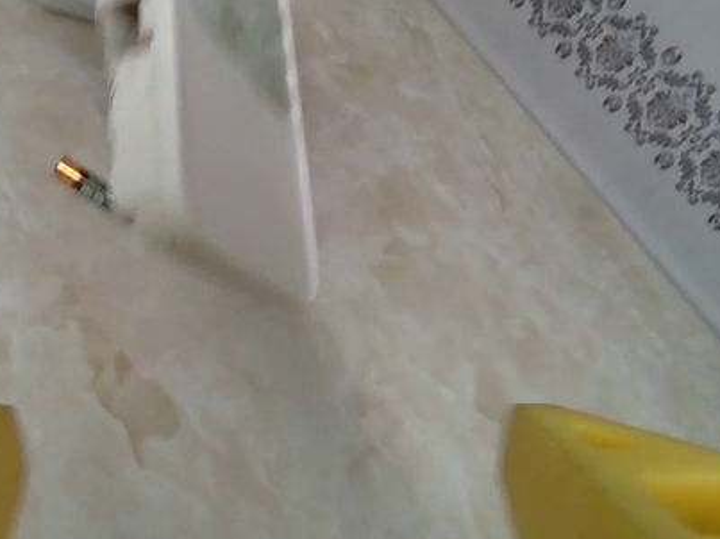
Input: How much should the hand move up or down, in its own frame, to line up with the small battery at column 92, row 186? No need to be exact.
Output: down 7 cm
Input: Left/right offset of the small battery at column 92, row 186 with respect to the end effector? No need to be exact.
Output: left 8 cm
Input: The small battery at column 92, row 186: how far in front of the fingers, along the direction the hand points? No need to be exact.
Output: 22 cm
